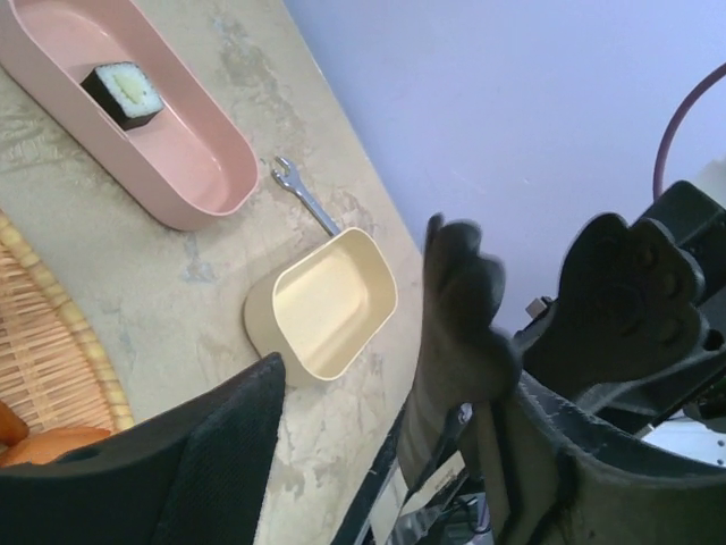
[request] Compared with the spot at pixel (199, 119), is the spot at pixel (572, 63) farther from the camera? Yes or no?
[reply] yes
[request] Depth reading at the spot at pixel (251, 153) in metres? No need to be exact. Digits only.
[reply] 0.43
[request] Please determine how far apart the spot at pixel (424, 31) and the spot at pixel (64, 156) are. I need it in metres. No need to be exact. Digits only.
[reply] 0.47
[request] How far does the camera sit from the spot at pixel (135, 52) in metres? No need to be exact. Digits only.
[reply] 0.40
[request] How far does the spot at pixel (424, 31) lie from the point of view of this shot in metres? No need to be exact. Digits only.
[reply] 0.64
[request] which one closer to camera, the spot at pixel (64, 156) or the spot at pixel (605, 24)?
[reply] spot at pixel (64, 156)
